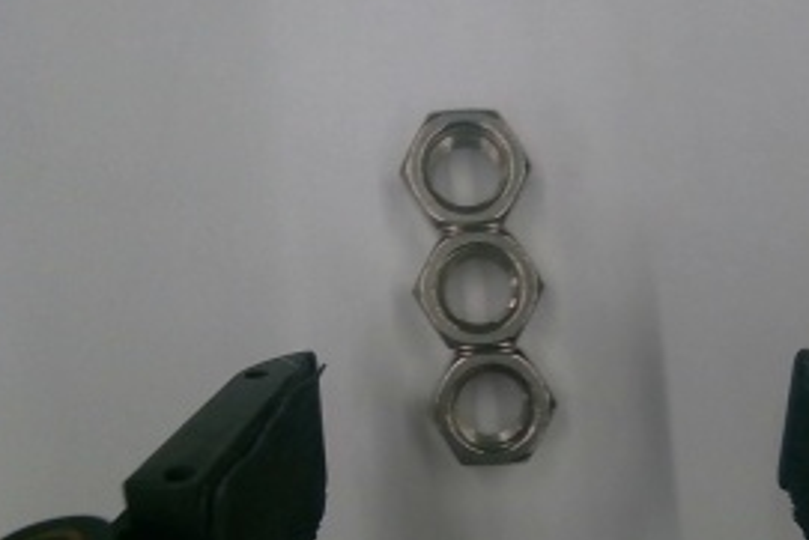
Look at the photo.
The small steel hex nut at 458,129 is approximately 0.022 metres in width.
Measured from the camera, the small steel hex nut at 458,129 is 0.116 metres away.
